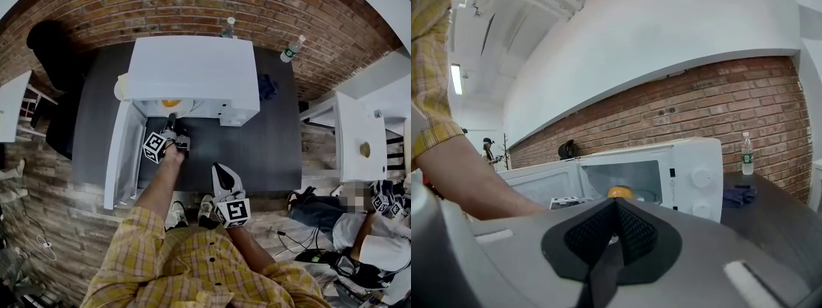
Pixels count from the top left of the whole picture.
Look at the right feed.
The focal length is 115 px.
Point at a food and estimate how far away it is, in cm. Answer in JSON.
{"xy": [619, 191], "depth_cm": 38.5}
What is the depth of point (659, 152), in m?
0.269
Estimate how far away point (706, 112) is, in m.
0.579
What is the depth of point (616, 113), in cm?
88.3
